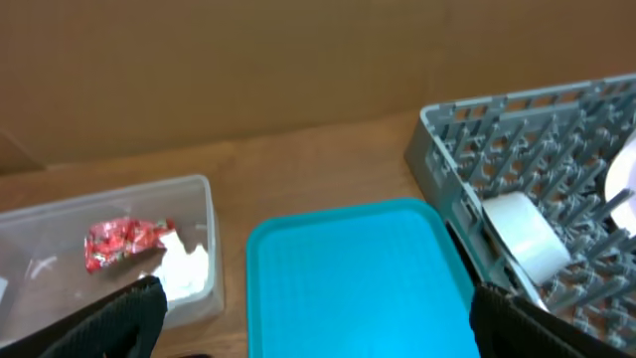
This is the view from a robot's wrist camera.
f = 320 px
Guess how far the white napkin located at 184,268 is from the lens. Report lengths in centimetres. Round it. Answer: roughly 44 cm
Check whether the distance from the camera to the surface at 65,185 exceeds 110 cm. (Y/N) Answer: N
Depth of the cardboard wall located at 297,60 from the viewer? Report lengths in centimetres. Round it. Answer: roughly 56 cm
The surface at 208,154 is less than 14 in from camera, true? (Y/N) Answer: N
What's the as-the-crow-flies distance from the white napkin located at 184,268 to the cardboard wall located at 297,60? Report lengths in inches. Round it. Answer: roughly 15 in
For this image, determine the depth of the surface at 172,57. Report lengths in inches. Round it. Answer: roughly 21 in
